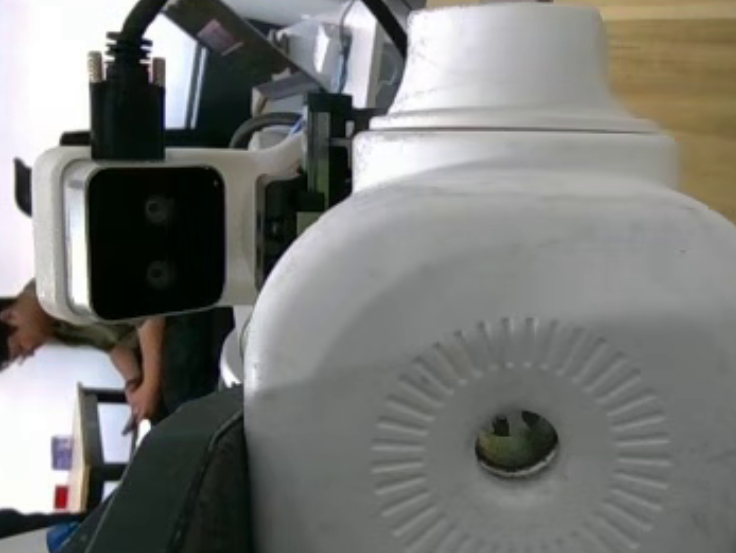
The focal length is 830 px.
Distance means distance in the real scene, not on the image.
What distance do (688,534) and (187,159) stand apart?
7.07 inches

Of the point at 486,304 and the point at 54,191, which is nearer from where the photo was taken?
the point at 486,304

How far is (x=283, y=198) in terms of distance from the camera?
234 millimetres

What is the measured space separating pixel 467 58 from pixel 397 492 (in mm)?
45

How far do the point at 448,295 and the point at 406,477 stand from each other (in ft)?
0.06

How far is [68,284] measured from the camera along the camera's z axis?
0.22 meters

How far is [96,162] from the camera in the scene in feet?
0.70

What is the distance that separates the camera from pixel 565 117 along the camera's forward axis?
85 millimetres

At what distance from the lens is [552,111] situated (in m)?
0.09

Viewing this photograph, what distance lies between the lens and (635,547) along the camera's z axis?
7.9cm

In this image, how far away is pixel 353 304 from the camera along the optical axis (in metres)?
0.08

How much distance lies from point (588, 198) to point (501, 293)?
0.040 feet

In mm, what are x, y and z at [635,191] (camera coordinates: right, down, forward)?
(26, -8, 78)

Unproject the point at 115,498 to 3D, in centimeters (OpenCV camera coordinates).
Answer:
(-2.2, 2.0, 7.4)

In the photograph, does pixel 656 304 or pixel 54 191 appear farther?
pixel 54 191

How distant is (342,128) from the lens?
224mm
